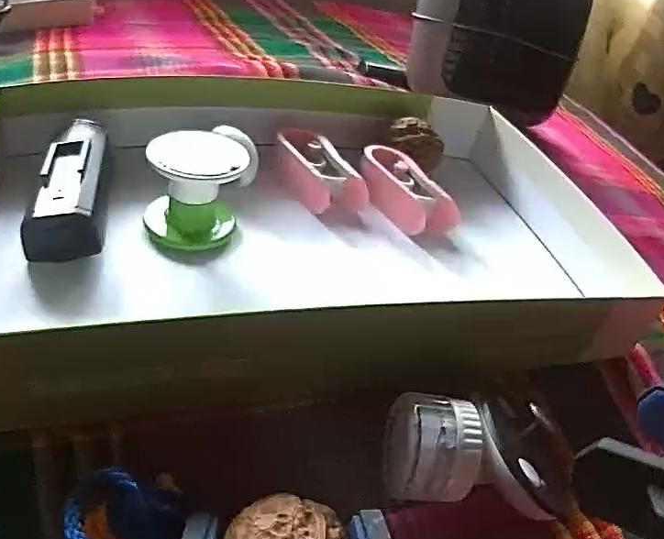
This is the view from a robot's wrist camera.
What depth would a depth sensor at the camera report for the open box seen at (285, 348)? 13.7 centimeters
